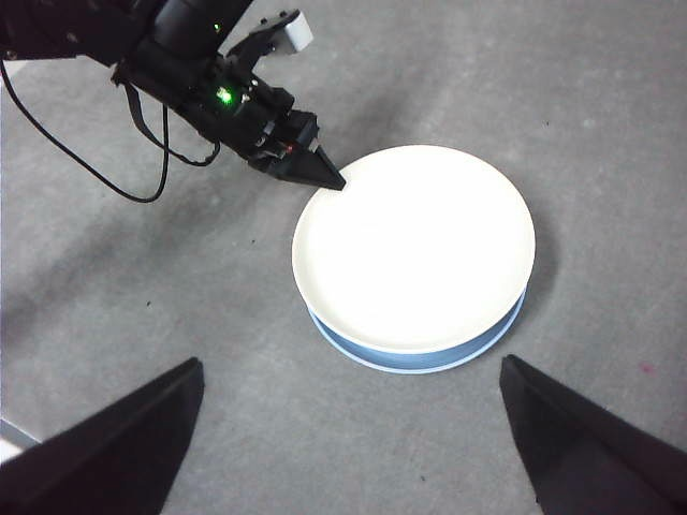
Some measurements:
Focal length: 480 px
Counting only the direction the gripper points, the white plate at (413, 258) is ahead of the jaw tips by 12 inches.
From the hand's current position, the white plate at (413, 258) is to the right.
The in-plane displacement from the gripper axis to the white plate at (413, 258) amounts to 2 inches to the right and 3 inches down.
